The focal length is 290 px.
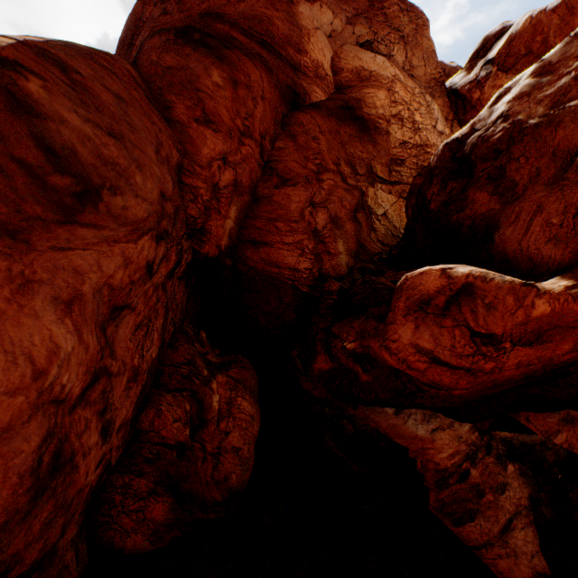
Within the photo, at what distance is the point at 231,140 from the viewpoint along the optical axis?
43.6 feet

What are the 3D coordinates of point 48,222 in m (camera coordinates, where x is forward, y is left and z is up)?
(7.69, 6.40, 1.77)

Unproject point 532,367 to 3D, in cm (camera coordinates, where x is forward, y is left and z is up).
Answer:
(749, -631, -202)

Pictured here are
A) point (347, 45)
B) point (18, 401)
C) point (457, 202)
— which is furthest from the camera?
point (347, 45)

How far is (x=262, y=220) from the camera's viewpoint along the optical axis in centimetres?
1483

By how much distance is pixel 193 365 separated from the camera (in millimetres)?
13328

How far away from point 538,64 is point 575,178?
4.34 meters

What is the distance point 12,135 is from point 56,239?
8.70 feet

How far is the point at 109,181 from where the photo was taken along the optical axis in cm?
885

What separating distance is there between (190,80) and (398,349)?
13760mm

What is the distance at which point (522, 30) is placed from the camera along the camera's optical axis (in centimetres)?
1788

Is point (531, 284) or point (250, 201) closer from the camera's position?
point (531, 284)

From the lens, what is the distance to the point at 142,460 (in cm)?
1093

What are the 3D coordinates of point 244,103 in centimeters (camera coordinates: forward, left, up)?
(1325, 205, 851)

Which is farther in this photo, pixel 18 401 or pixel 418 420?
pixel 418 420

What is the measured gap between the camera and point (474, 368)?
7.43m

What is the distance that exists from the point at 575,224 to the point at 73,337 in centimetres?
1230

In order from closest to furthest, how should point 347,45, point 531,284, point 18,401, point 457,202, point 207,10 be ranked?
point 531,284
point 18,401
point 457,202
point 207,10
point 347,45

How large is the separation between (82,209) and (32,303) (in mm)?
2898

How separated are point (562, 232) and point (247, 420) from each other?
12.7m

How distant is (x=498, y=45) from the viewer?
65.9 ft

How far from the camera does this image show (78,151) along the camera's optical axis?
8.27 meters

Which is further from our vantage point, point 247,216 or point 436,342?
point 247,216
